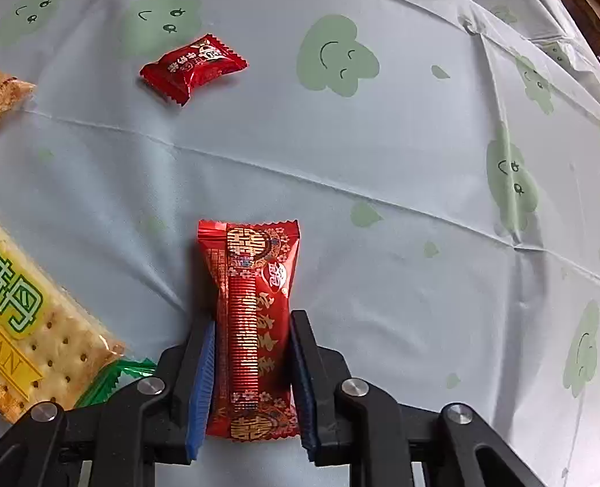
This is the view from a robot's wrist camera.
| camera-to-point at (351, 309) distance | 13.5 cm. |
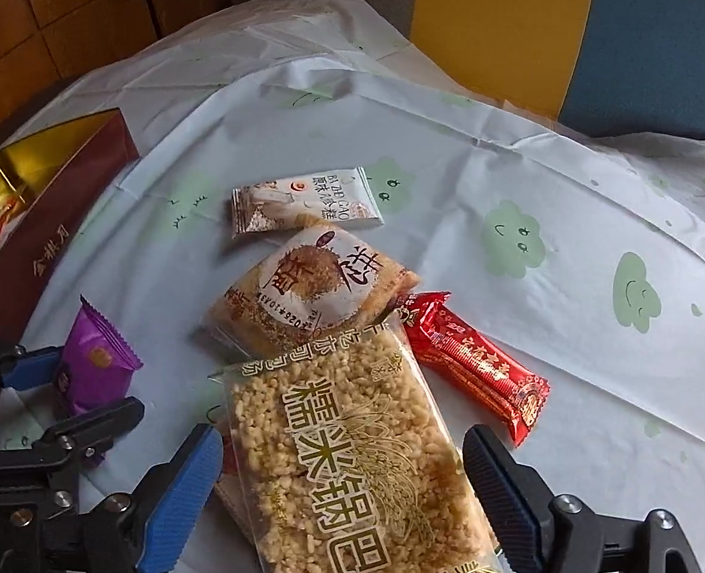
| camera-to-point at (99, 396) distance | 13.2 cm. |
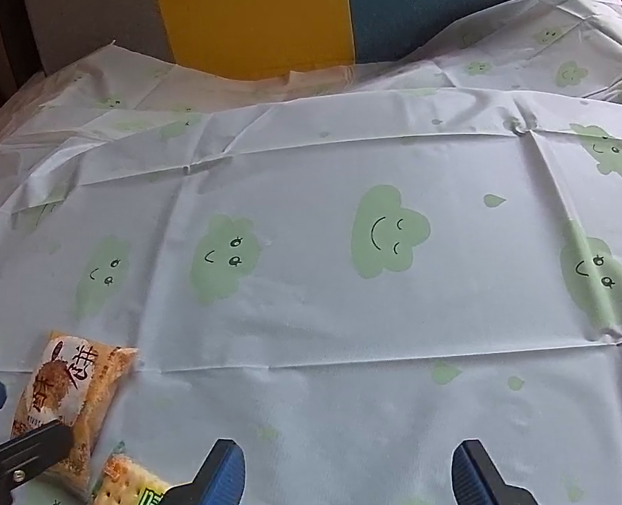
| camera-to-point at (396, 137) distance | 29.6 cm. |
